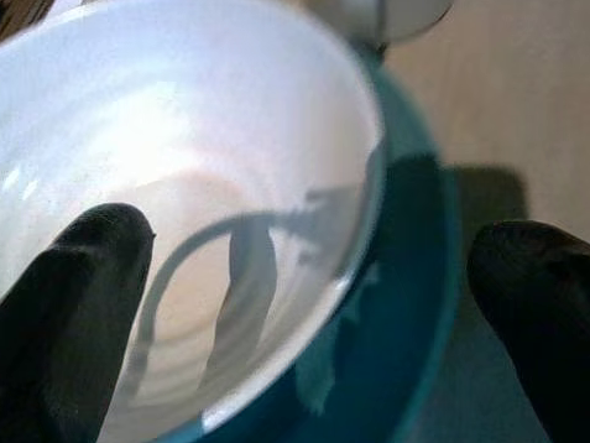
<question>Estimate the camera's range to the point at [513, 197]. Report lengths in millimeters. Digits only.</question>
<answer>176</answer>
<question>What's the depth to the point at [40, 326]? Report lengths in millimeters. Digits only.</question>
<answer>64</answer>
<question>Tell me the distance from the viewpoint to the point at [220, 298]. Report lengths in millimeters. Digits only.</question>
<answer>161</answer>
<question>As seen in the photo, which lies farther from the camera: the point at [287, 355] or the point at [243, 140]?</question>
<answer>point at [243, 140]</answer>
